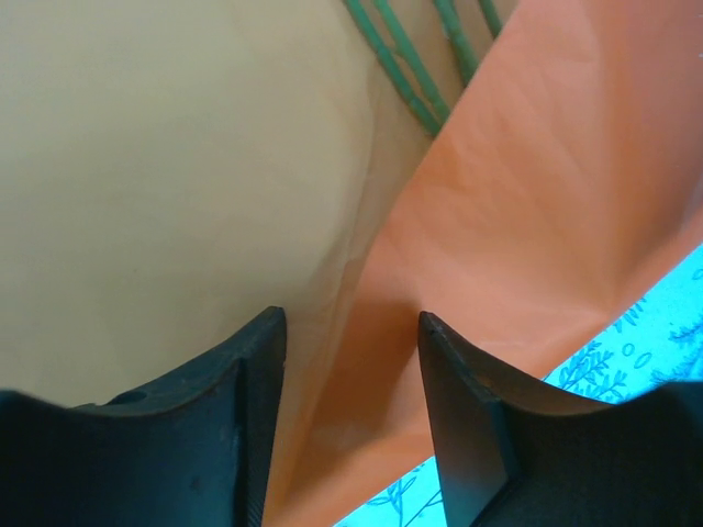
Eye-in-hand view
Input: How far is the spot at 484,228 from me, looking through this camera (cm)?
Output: Maybe 17.0 cm.
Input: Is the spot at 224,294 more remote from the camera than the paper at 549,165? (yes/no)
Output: no
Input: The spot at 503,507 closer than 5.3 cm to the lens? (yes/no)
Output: no
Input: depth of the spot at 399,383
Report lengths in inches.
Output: The camera is 6.5 in from the spot at 399,383.
